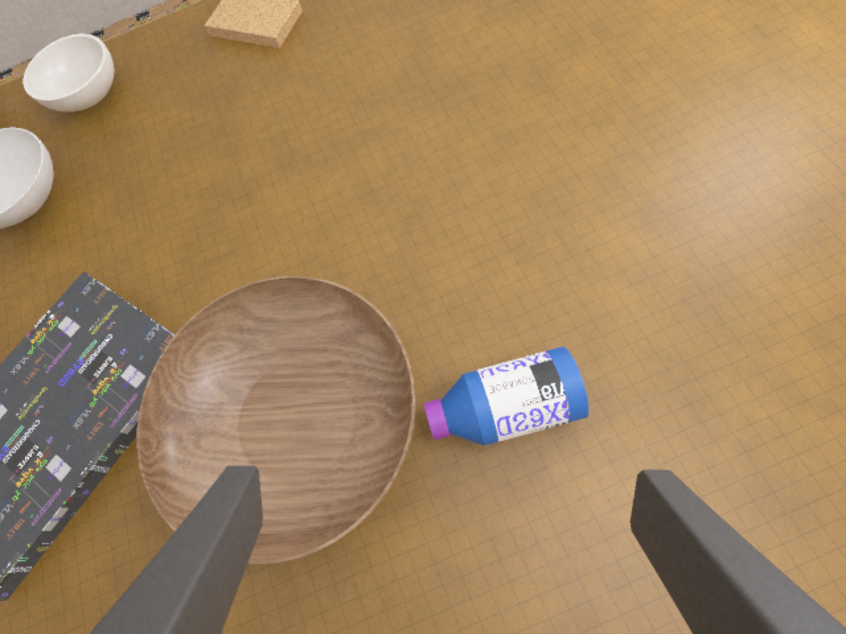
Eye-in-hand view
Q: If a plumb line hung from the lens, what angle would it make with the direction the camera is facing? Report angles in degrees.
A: 23
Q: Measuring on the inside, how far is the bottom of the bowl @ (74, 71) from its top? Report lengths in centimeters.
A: 3.7
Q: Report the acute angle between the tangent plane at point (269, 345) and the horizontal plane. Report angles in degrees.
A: 24
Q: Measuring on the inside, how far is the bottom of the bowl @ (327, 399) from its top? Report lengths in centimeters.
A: 5.5
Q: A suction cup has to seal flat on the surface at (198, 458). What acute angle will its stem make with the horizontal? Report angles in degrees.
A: 61
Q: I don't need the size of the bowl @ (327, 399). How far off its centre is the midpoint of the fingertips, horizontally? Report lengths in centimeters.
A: 17.3
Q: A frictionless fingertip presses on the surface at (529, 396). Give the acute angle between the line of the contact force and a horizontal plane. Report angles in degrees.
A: 74
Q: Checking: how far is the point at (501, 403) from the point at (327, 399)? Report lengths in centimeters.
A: 15.9
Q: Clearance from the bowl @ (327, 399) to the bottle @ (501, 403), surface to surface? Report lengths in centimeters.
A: 0.8
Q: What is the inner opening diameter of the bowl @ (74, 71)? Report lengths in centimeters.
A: 10.0
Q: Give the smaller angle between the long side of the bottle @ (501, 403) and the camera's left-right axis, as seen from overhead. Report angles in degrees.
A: 15
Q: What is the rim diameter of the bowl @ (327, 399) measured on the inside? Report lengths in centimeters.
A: 22.1
